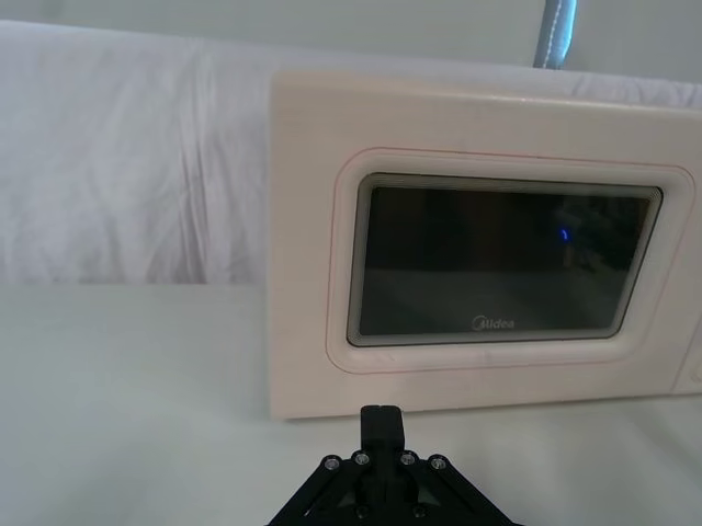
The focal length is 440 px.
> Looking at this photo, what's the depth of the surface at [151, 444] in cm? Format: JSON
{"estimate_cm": 31.6}
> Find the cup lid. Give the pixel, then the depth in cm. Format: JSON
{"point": null, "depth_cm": null}
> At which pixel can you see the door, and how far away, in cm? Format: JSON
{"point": [483, 252], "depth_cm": 30.6}
